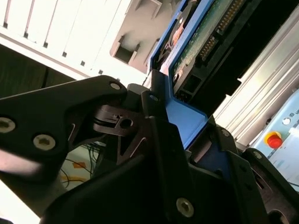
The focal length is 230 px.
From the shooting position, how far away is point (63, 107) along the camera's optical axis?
8.4 centimetres

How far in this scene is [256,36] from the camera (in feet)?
0.353

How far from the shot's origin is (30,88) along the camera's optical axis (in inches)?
57.20

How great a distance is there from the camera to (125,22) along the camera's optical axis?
43.1 cm

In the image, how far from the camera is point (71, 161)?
1.554 m

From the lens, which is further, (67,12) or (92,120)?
(67,12)

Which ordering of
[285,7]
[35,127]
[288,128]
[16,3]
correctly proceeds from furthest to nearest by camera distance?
[288,128]
[16,3]
[285,7]
[35,127]

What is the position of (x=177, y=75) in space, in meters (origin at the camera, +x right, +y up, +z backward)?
(0.017, 0.022, -0.143)

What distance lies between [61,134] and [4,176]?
0.063 feet

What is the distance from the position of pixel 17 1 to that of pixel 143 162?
47.9 centimetres

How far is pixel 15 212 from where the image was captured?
2.68 inches

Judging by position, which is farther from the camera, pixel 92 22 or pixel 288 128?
pixel 288 128

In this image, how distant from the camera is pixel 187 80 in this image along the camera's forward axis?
0.126m

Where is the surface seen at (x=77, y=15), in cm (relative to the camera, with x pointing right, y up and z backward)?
(-13.5, 18.1, -43.8)

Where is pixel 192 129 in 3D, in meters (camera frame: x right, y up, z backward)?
(0.025, -0.010, -0.133)

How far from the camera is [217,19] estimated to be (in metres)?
0.114

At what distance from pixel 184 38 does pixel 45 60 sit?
41.2cm

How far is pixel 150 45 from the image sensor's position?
1.467 feet

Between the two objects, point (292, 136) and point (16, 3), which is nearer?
point (16, 3)

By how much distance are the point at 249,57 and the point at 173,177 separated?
7.4 centimetres

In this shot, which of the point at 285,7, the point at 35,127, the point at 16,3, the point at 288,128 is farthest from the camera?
the point at 288,128

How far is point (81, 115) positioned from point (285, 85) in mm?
505

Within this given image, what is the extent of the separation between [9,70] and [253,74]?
140.7cm
